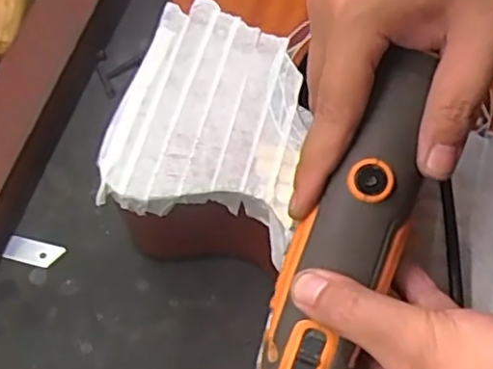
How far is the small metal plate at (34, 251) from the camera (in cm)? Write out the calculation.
Opposite edges: (7, 243), (61, 256)
Physical size ≈ 4.2 cm
Size in pixels = √((61 − 7)² + (256 − 243)²) = 56 px
Focal length ≈ 620 px
Depth = focal length × physical size ÷ size in pixels = 620 × 4.2 ÷ 56 = 46.5 cm
